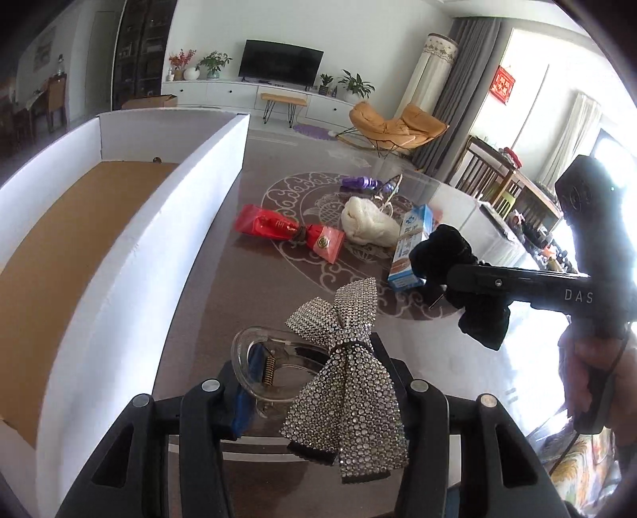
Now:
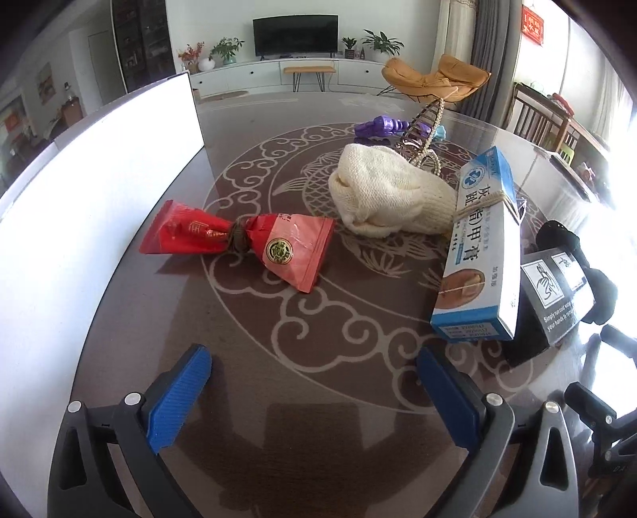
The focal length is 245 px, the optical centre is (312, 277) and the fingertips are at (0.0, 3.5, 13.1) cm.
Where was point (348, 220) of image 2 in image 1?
[350, 234]
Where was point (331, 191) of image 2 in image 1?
[343, 219]
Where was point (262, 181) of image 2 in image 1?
[294, 205]
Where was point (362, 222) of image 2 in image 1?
[357, 235]
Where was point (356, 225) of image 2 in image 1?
[353, 237]
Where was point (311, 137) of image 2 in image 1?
[315, 181]
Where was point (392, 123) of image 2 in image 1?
[368, 181]
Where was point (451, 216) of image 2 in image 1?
[397, 238]
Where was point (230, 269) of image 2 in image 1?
[290, 249]
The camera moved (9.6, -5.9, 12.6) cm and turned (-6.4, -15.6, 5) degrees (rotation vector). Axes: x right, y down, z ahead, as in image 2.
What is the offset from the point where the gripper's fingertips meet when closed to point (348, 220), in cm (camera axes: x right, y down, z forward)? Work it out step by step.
Match in image 1: (350, 234)
Lens distortion: small
Without the rotation = (350, 234) rotated by (6.4, 15.6, -5) degrees = (420, 193)
Shift in x = 420 - 348 = 72 px
Pixels from centre = 420 - 312 = 108 px
Depth = (focal length * move right - pixels from centre * move ahead) / shift = (245 * 9.6 - 108 * 12.6) / 72 = (2352 - 1360.8) / 72 = 991.2 / 72 = 13.8 cm
Right of the camera = (x - centre x) * depth / focal length = (348 - 312) * 13.8 / 245 = 2.0 cm
Down from the camera = (y - centre y) * depth / focal length = (220 - 277) * 13.8 / 245 = -3.2 cm
From the fingertips = (right, down, depth) - fingertips = (2.0, -3.2, 13.8) - (0.0, 3.5, 13.1) = (2.0, -6.7, 0.7) cm
Between the fingers? no
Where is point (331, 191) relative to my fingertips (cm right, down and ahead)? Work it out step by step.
Match in image 1: (343, 219)
Lens distortion: small
Without the rotation = (343, 219) rotated by (6.4, 15.6, -5) degrees = (410, 178)
Shift in x = 410 - 331 = 79 px
Pixels from centre = 410 - 312 = 98 px
Depth = (focal length * move right - pixels from centre * move ahead) / shift = (245 * 9.6 - 98 * 12.6) / 79 = (2352 - 1234.8) / 79 = 1117.2 / 79 = 14.1 cm
Right of the camera ~ 1.2 cm
Down from the camera ~ -5.2 cm
From the fingertips = (right, down, depth) - fingertips = (1.2, -5.2, 14.1) - (0.0, 3.5, 13.1) = (1.2, -8.7, 1.0) cm
Between the fingers? no
